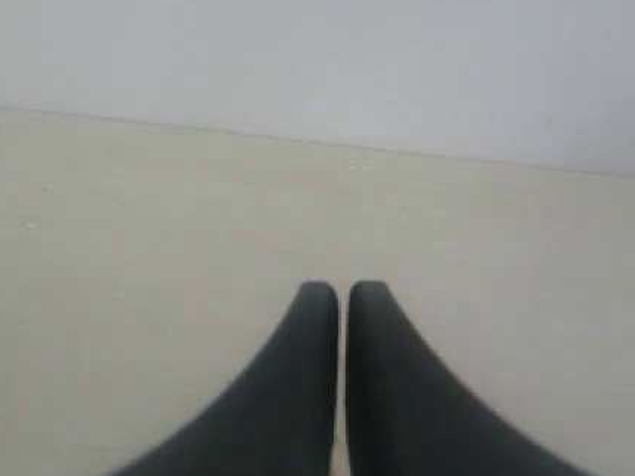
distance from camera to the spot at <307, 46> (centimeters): 66.0
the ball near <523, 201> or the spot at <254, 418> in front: Not found.
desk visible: True.
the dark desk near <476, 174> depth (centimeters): Dark desk not visible.
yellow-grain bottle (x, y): Not visible.
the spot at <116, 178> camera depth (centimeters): 62.7
